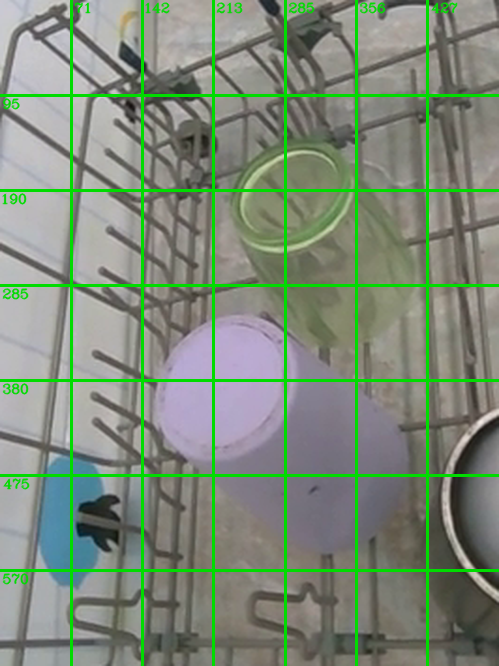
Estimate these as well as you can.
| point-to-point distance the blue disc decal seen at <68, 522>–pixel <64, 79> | 0.366 metres |
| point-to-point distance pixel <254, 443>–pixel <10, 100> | 0.417 metres |
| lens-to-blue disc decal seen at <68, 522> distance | 0.506 metres |
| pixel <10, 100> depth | 0.577 metres |
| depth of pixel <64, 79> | 0.636 metres |
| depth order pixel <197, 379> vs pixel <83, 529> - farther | pixel <83, 529> |
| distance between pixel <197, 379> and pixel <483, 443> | 0.111 metres |
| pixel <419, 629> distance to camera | 0.379 metres |
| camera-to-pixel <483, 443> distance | 0.257 metres |
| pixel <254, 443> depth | 0.270 metres |
